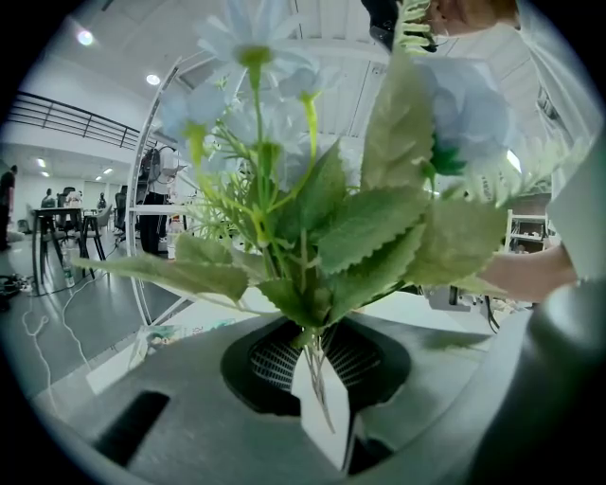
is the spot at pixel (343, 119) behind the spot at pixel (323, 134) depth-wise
No.
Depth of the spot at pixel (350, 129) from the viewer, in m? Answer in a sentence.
In camera coordinates, the spot at pixel (350, 129) has a depth of 2.18 m.
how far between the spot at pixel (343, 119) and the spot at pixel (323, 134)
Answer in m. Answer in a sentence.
The spot at pixel (343, 119) and the spot at pixel (323, 134) sit about 0.56 m from each other.
